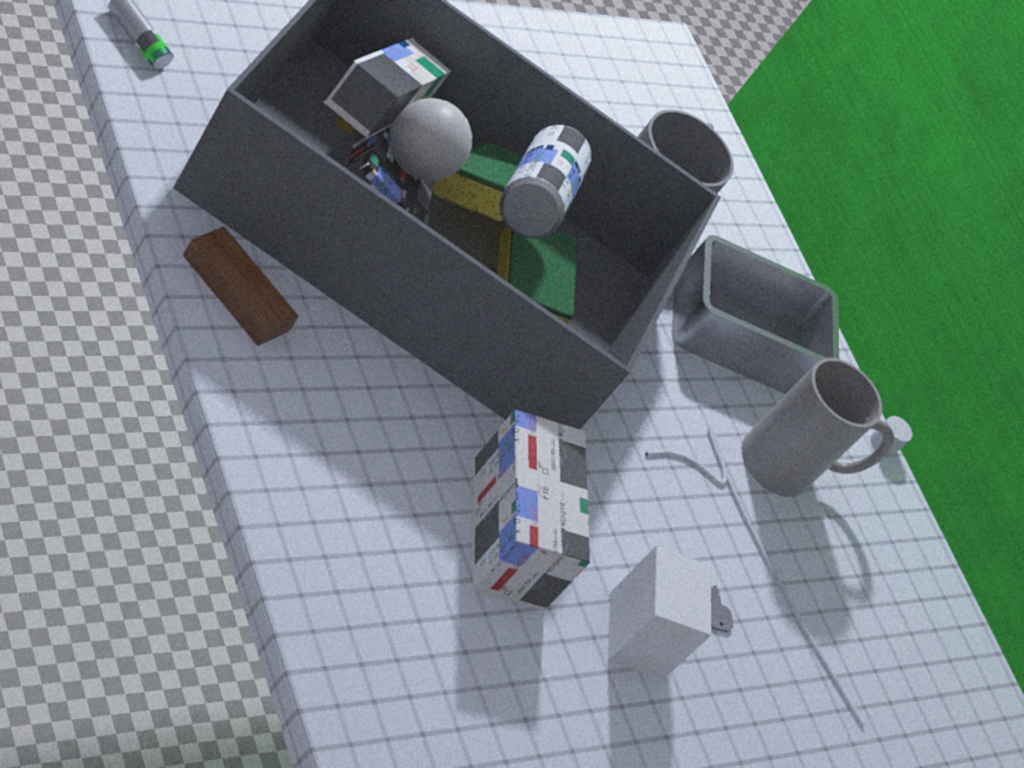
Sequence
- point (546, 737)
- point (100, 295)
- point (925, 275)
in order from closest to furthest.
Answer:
point (546, 737)
point (925, 275)
point (100, 295)

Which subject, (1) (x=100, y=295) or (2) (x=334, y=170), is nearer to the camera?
(2) (x=334, y=170)

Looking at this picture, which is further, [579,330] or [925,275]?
[925,275]

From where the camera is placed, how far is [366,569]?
4.949 feet

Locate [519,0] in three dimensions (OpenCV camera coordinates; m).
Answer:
(0.013, -0.643, 3.415)

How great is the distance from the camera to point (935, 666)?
1.737m

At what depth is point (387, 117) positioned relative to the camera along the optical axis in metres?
1.628

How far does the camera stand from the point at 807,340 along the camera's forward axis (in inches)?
74.47

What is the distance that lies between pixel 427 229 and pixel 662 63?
57.5 centimetres

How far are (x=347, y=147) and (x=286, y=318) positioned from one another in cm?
23.5

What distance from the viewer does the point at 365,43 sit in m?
1.806

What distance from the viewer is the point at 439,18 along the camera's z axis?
5.782 ft

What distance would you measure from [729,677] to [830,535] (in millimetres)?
211

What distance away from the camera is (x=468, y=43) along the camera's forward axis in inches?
69.58

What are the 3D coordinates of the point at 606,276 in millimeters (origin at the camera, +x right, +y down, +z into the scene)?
(85, -96, 1826)

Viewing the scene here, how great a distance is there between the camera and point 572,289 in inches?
68.81

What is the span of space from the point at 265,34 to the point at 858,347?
0.727 metres

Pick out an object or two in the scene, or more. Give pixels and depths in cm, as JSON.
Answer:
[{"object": "mug", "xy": [816, 429], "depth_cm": 170.6}, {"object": "ball", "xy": [431, 139], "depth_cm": 163.0}]
